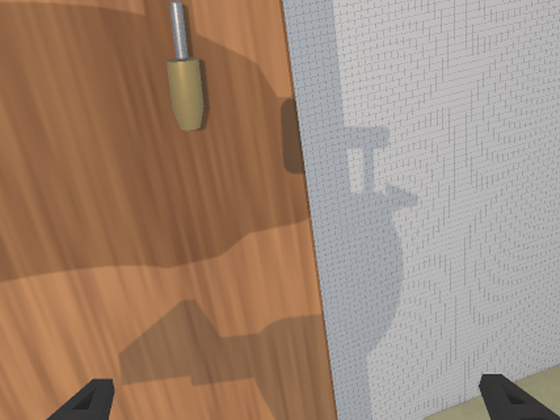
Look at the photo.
The distance from the camera to the plug located at column 184, row 76 is 179 millimeters.
From the camera's viewpoint, the closer of the surface at column 400, row 232 and the surface at column 155, row 110 is the surface at column 155, row 110.
Taking depth into account, the plug located at column 184, row 76 and the surface at column 400, row 232 are 1057 millimeters apart.
The surface at column 362, row 108 lies at roughly 1053 millimeters from the camera.
In this image, the depth of the surface at column 379, row 351 is roughly 1298 millimeters.
